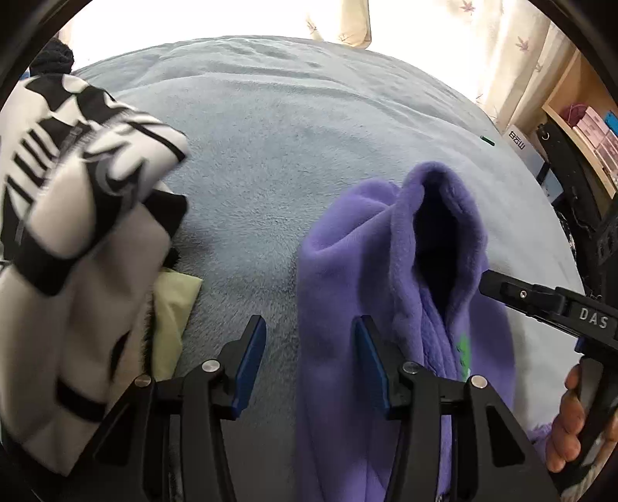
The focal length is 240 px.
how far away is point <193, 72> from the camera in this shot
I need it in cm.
22.8 cm
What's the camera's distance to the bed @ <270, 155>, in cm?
17.7 cm
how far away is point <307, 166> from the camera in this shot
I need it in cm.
18.0 cm
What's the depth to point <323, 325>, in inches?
4.1 in
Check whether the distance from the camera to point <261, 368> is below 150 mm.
yep
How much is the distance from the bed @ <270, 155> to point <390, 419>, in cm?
18.8 cm
